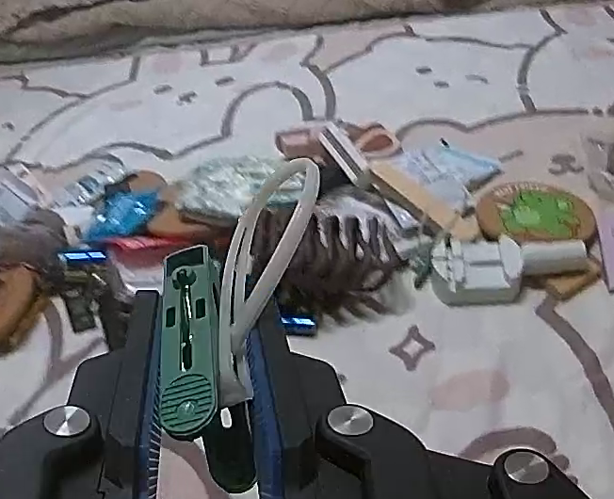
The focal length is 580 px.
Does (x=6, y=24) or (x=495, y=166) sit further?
(x=6, y=24)

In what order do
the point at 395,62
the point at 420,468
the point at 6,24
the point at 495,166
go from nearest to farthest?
the point at 420,468 < the point at 495,166 < the point at 395,62 < the point at 6,24

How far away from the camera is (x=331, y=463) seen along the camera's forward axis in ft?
0.266

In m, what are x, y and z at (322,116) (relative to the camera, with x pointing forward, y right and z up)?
(0.606, 0.018, 0.140)

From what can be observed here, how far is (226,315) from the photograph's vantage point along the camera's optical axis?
11.3 centimetres

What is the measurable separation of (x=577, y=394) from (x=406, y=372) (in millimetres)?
104

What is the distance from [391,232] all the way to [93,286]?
233mm

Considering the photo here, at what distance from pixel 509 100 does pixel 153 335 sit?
1.841ft

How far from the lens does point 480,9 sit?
82.1 centimetres

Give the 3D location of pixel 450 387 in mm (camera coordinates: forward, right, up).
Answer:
(326, 84, -81)

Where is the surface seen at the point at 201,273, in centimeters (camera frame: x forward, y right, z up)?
(12.2, -2.2, -0.5)

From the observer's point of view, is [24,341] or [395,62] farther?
[395,62]

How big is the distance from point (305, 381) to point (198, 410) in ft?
0.063

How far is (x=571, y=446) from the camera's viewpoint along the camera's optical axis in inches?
10.94

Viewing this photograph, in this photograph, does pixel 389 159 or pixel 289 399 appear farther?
pixel 389 159

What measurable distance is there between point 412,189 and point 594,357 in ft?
0.625

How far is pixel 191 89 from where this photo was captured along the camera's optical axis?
0.715 m

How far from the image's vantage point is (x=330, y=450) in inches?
3.19

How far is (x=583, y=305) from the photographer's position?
358mm

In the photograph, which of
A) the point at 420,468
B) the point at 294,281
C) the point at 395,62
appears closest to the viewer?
the point at 420,468

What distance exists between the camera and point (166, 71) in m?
0.781

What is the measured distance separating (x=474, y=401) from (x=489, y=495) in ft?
0.833

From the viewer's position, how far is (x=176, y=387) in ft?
0.331
